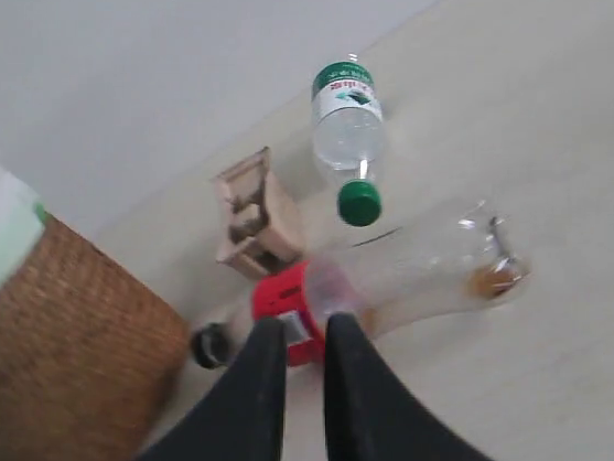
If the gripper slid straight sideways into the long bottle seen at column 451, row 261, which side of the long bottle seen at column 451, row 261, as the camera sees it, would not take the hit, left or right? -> Right.
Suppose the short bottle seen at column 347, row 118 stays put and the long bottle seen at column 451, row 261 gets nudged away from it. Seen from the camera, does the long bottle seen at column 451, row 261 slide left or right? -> Right.
